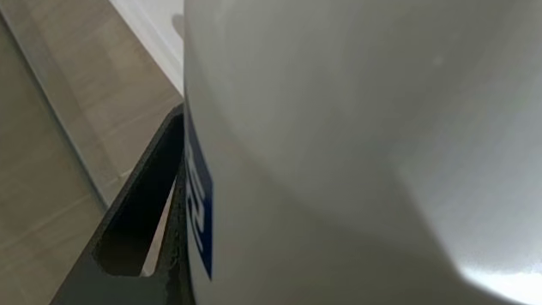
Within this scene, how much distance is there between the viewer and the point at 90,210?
69.5cm

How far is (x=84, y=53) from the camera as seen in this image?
647 millimetres

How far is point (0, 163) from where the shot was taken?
71.3 centimetres

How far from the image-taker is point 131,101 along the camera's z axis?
0.646m

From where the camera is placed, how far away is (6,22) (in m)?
0.666

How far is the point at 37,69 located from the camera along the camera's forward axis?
67.0cm

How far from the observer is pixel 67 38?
648 millimetres

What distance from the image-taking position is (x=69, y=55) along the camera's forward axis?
654mm

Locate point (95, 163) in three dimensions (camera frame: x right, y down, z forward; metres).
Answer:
(-0.214, 0.013, 0.679)

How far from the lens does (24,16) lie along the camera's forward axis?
656 millimetres
